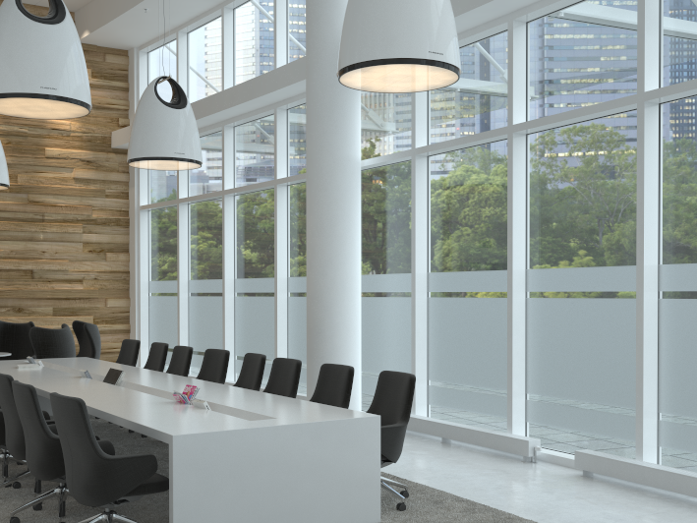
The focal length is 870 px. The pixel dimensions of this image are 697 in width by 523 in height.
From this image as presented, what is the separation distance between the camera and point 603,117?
780 cm

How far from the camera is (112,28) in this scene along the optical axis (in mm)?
15210

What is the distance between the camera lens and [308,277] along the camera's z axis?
10362 millimetres

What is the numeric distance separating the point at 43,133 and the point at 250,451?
11985 mm

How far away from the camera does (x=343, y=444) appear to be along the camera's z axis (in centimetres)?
569

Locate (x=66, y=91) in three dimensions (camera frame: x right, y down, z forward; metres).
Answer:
(-2.23, -1.34, 6.93)

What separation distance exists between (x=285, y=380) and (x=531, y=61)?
3.90m

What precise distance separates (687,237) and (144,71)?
1194 cm

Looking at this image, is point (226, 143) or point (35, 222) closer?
point (226, 143)

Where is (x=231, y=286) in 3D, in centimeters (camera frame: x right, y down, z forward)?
(-186, 40, 1382)

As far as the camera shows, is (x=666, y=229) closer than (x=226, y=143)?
Yes

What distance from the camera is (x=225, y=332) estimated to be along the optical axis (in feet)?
45.0

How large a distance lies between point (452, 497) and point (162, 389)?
2642 mm

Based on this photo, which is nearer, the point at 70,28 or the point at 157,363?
the point at 70,28

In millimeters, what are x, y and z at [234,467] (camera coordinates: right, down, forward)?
(-695, 1255, 5245)

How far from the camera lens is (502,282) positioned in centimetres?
887

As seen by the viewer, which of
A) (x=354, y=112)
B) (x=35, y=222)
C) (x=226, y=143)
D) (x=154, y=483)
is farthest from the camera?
(x=35, y=222)

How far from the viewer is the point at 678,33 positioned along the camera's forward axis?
23.4 feet

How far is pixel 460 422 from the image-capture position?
938 centimetres

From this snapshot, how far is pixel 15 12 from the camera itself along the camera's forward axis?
22.7 feet

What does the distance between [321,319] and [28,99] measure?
4431 mm

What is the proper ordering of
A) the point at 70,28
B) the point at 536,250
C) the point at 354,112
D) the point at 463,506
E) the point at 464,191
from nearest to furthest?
the point at 463,506 → the point at 70,28 → the point at 536,250 → the point at 464,191 → the point at 354,112

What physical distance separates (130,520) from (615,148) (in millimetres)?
5075
